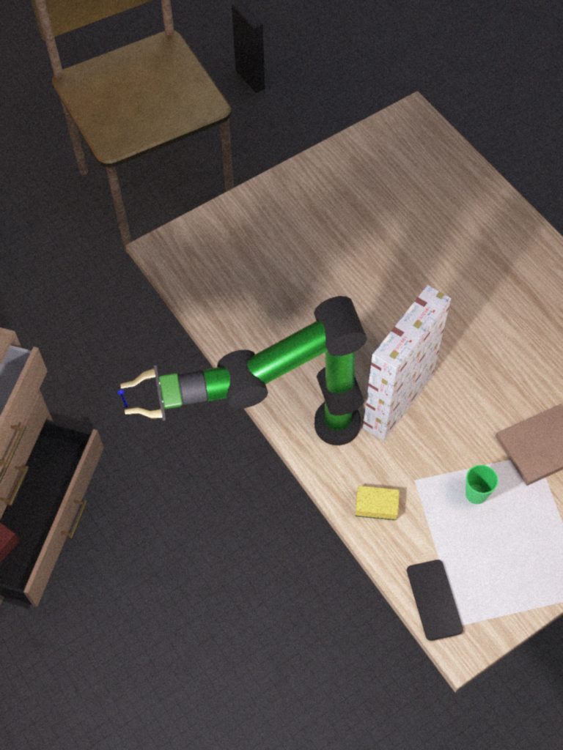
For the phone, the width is 0.07 m.
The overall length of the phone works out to 0.15 m.
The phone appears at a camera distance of 2.13 m.
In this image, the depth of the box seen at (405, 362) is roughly 2.07 m.
